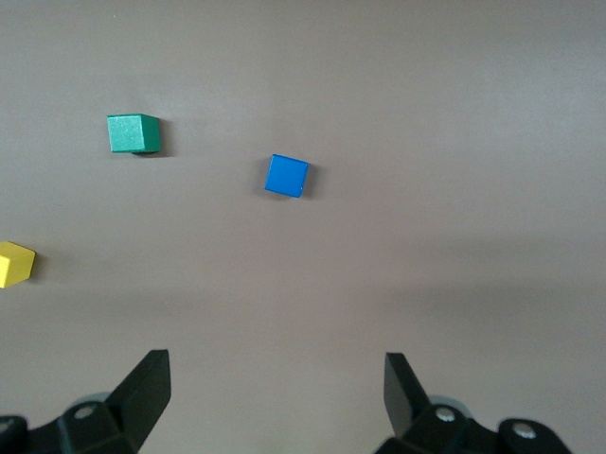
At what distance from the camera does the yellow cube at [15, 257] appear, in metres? 0.546
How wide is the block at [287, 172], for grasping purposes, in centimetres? 4.9
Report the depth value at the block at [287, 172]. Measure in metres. 0.477
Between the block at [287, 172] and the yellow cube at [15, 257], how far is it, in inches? 17.1
